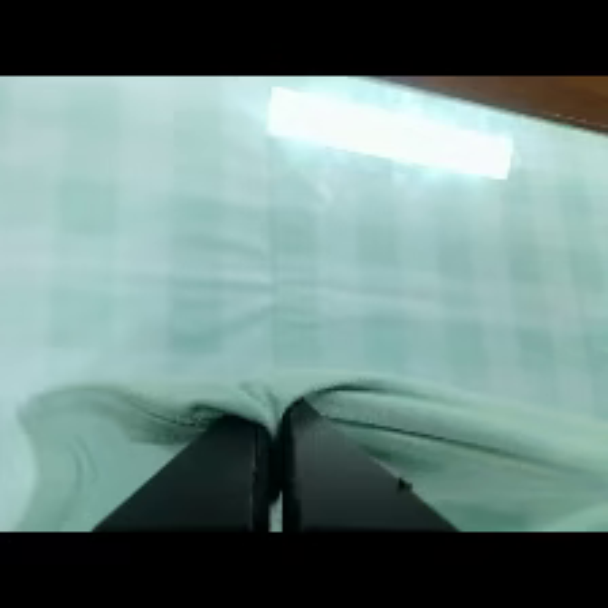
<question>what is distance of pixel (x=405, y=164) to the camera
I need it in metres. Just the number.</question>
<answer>0.544</answer>
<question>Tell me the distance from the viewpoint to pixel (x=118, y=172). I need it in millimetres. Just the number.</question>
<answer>447</answer>
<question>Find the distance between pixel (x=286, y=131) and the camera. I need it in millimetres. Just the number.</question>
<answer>509</answer>
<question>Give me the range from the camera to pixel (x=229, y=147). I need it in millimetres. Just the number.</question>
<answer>485</answer>
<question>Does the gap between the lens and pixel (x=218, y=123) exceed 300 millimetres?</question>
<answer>Yes</answer>
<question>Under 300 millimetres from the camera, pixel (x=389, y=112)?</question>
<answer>No</answer>
